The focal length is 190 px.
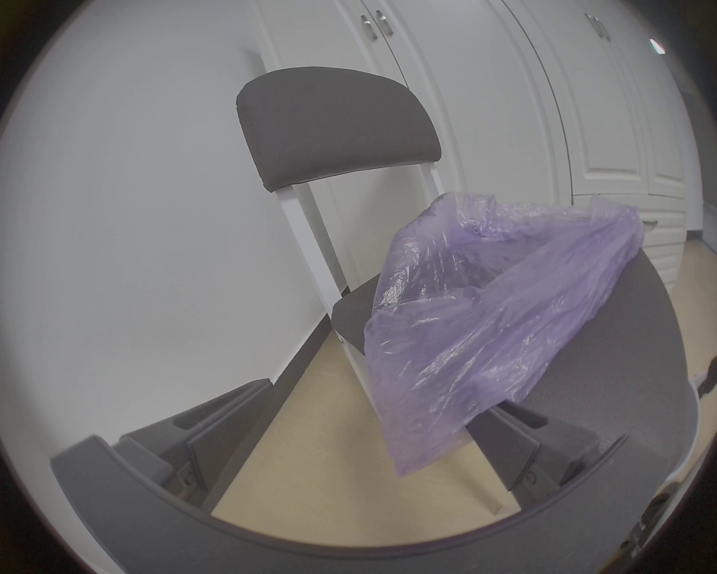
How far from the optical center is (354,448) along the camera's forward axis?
1.442ft

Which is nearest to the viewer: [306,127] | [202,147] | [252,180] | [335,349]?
[306,127]

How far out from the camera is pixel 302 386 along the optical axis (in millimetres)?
699

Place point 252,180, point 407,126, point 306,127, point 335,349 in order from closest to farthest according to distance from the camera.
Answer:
point 306,127 → point 407,126 → point 252,180 → point 335,349

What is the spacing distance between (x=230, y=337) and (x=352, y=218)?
542 mm

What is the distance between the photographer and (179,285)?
0.400 meters

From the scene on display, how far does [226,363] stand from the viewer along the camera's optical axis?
49.7cm

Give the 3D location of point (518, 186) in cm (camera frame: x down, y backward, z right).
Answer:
(-27.5, -39.0, 43.3)

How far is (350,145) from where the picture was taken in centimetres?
24.0

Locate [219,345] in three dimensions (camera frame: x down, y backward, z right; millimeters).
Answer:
(170, -486, -410)

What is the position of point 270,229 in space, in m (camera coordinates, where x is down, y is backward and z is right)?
(-0.228, -0.698, -0.341)

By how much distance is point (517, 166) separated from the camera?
1.191ft

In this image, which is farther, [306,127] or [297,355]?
[297,355]

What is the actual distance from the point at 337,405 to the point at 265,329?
0.362 meters

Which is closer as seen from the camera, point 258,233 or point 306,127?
point 306,127

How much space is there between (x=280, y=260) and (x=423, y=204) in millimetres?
558

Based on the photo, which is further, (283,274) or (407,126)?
(283,274)

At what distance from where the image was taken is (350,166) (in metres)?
0.258

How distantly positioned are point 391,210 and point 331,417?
682 mm

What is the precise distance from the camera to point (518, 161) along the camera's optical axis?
35.6 cm

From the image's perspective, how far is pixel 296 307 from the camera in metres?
0.787

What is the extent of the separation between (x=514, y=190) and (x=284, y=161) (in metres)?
0.561

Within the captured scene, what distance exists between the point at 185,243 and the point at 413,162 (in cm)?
60.8
